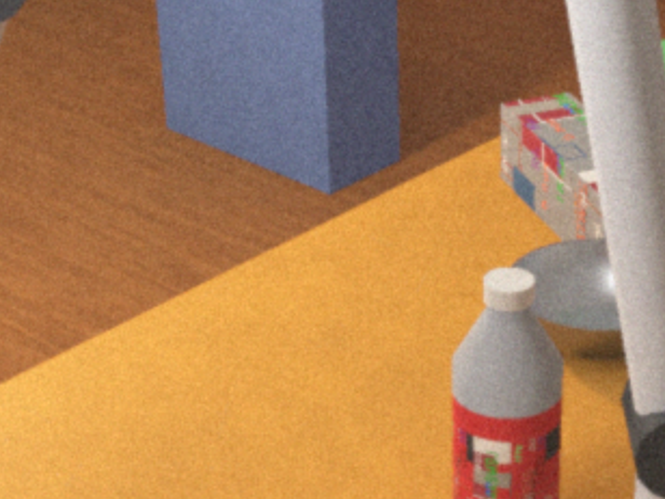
### Which has the larger distance to the camera, the point at x=219, y=301 or the bottle at x=506, y=430?
The point at x=219, y=301 is the farther one.

### Tell me if the point at x=517, y=482 is beyond 3 m from the camera.
No.

### Give the depth of the point at x=119, y=335 relative to the camera.
About 1.406 m.

### What's the camera's distance to the point at x=454, y=469?
Approximately 1.135 m.

### How far off is the point at x=532, y=467 from whoever took this picture?
Roughly 1.106 m.

### Find the depth of the point at x=638, y=396.
0.996 m or so.

